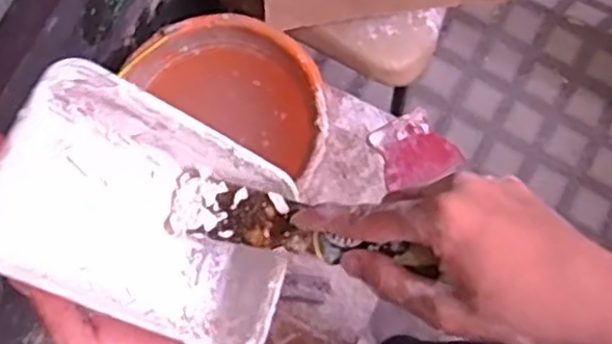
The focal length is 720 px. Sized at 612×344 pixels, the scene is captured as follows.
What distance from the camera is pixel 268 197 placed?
42.4 centimetres

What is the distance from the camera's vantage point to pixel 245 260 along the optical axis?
439 mm

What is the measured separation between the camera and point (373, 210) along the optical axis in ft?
1.24

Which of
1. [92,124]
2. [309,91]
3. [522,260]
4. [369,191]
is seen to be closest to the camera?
[522,260]

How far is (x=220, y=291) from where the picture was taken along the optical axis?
43.8cm

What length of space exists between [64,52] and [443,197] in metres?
0.61

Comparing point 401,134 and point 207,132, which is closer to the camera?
point 207,132

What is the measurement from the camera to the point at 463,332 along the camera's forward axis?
359 millimetres

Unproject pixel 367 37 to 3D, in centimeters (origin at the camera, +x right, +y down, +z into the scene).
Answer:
(9.1, -20.1, 107.8)

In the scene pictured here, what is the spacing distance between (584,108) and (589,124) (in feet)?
0.12

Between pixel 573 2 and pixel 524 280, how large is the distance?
4.621ft

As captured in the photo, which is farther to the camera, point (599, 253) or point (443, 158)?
point (443, 158)

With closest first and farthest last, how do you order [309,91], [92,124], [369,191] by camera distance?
[92,124]
[309,91]
[369,191]

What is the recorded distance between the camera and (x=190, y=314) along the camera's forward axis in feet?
1.39

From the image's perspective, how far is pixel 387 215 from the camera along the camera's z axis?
374 millimetres

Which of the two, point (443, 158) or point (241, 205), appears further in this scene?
point (443, 158)

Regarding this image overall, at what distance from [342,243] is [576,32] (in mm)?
1434

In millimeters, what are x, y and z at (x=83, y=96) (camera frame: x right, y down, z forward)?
(-121, -41, 385)

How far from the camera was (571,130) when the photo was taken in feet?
5.26

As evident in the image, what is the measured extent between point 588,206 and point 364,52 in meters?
0.77

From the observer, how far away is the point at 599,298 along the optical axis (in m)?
0.35

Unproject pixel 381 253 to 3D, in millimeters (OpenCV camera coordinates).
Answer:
(40, 43, 390)

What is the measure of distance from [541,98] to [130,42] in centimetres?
100.7
